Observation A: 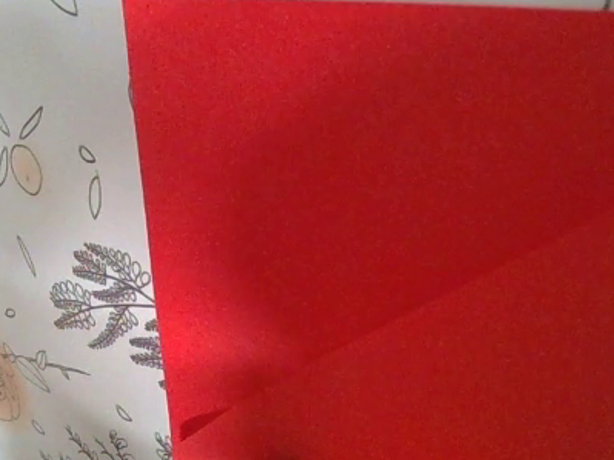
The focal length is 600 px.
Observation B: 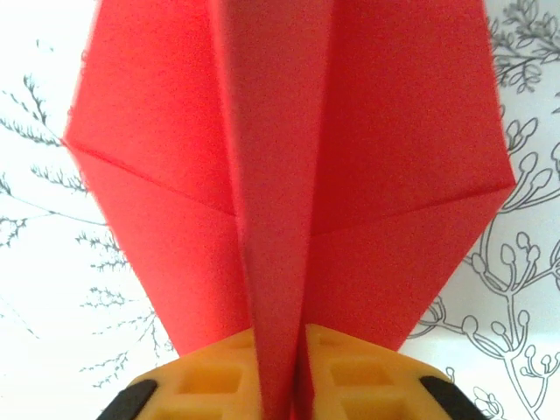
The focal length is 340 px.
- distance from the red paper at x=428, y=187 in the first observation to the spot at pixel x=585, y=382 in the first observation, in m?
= 0.025
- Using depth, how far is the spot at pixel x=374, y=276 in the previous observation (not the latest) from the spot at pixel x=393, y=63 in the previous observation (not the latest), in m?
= 0.024
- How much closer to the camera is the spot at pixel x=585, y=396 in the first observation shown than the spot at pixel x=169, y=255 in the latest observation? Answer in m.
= 0.023
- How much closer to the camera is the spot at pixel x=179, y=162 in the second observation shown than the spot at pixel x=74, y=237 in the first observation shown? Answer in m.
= 0.026
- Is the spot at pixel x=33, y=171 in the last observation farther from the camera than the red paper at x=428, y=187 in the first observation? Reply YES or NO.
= YES
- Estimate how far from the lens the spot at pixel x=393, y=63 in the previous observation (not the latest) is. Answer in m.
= 0.062
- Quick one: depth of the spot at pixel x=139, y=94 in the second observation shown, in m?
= 0.074
